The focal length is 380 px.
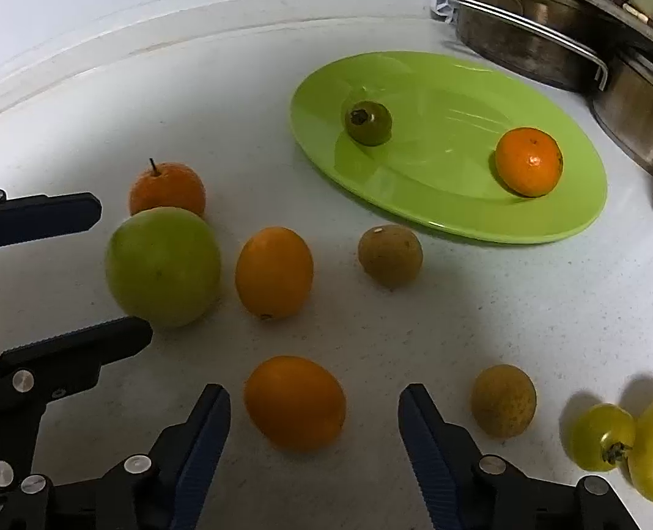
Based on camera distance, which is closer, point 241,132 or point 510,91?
point 241,132

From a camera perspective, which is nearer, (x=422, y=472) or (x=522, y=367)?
(x=422, y=472)

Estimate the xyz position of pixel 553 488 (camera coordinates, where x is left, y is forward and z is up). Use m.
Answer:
(-0.054, 0.065, -0.051)

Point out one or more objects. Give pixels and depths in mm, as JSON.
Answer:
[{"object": "smooth orange", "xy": [295, 403], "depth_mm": 113}]

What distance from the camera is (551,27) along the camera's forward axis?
0.878 ft

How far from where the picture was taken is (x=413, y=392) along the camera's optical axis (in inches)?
4.19

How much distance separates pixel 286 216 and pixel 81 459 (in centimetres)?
15.6

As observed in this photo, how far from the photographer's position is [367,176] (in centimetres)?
19.2

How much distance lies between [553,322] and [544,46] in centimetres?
30.4

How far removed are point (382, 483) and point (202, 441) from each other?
0.07 metres

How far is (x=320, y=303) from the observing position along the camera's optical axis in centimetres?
16.5

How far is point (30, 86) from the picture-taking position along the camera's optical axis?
336 mm

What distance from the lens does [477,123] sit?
0.820ft

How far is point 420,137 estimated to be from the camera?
0.770ft

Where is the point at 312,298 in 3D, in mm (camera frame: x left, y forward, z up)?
(6, 167, -15)

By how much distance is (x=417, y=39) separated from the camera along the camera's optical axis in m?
0.37

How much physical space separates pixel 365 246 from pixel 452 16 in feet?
1.46

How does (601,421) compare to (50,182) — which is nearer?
(601,421)
